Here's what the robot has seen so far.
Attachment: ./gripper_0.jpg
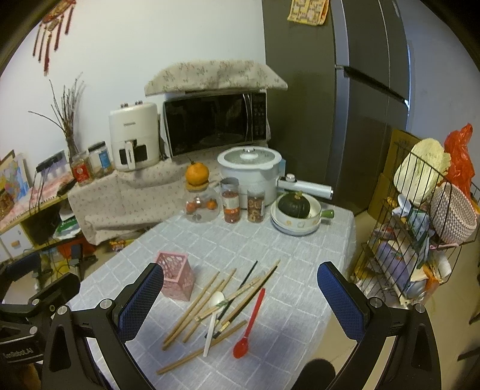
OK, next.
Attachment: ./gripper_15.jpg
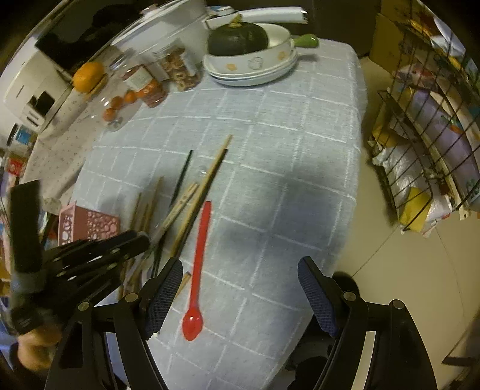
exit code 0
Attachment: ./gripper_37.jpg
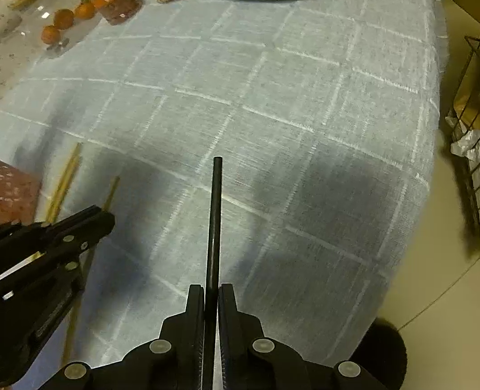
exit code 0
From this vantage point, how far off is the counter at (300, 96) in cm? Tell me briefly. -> It's about 20.3 cm away.
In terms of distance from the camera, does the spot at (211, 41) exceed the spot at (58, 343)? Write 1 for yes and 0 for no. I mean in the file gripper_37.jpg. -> 1
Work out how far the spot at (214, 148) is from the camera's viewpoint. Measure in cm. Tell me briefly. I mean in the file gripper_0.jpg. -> It's about 76.4 cm away.
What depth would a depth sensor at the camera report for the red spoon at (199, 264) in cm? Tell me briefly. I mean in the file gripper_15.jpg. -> I'd estimate 22.1 cm.
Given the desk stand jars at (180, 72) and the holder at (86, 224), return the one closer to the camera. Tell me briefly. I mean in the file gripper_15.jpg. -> It looks like the holder is nearer.
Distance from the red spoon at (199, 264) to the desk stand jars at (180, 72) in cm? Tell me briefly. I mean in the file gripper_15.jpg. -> I get 33.7 cm.
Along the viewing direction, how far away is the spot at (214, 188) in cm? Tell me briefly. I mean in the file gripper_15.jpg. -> 24.0 cm.
